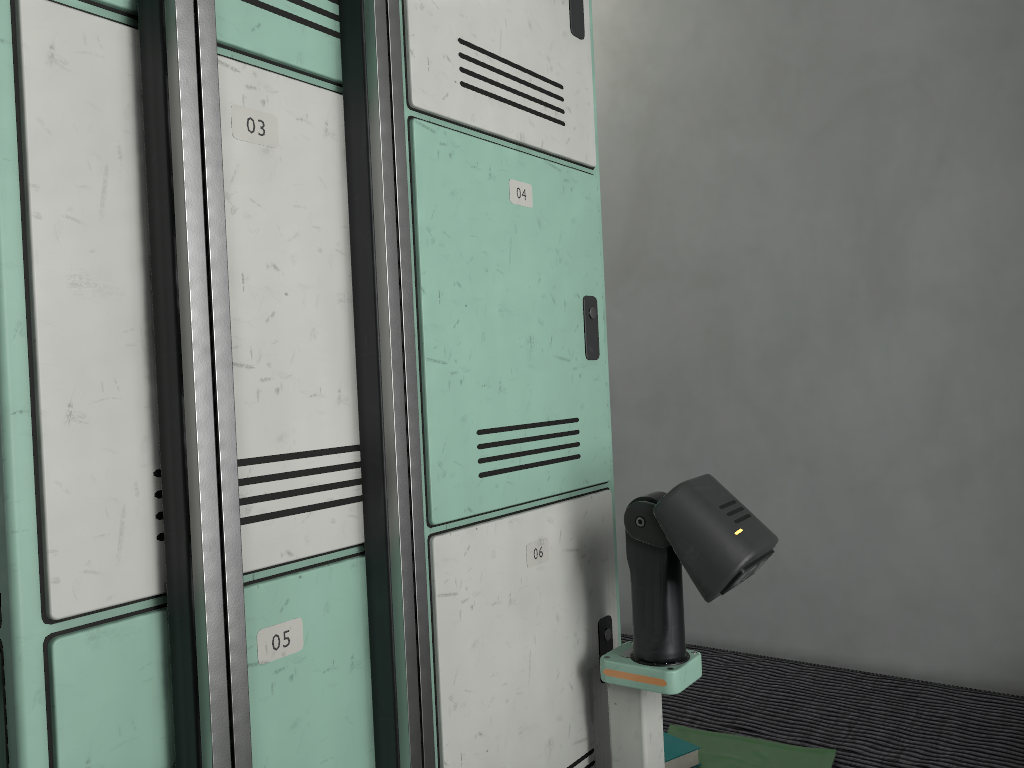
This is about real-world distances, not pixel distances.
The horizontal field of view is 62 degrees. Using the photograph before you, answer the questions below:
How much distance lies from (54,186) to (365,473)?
0.800ft

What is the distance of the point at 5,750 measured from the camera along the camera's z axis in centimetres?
39.4

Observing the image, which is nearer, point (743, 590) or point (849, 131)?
point (849, 131)

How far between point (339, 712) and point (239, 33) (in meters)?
0.41

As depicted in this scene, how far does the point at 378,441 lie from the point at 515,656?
0.808 ft

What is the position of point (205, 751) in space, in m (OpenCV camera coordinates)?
(-0.154, 0.185, 0.429)

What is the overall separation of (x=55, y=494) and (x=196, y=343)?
0.10m

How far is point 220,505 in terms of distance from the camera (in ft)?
1.43

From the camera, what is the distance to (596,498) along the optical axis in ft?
2.60

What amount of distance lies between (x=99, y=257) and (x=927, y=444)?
5.998ft

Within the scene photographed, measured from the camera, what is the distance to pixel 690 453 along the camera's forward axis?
218.9cm

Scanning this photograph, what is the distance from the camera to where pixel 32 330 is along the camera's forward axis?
39.5cm

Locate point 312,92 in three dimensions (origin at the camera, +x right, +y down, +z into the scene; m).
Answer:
(-0.125, -0.182, 0.533)

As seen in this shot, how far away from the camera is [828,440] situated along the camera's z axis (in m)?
1.98

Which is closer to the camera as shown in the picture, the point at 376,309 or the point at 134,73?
the point at 134,73

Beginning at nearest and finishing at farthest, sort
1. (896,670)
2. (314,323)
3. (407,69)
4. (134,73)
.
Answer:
(134,73), (314,323), (407,69), (896,670)

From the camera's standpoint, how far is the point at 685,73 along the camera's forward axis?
2.16m

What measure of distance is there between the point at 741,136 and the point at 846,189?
0.964 feet

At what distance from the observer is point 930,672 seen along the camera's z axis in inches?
73.66

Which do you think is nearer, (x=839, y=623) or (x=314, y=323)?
(x=314, y=323)

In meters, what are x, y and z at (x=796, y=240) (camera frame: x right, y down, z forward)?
(0.672, -0.339, 2.012)

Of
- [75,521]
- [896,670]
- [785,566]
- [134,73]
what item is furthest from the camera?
[785,566]

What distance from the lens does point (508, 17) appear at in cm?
70.6
